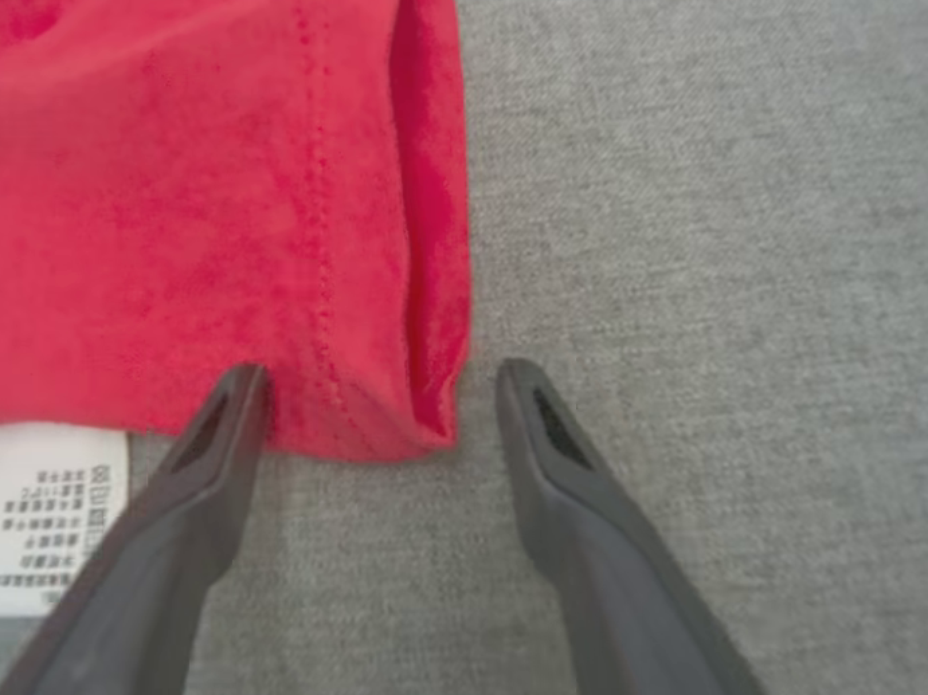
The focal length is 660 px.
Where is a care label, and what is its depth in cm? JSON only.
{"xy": [40, 515], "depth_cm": 11.1}
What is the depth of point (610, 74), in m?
0.114
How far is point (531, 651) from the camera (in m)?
0.095
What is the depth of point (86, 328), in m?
0.114
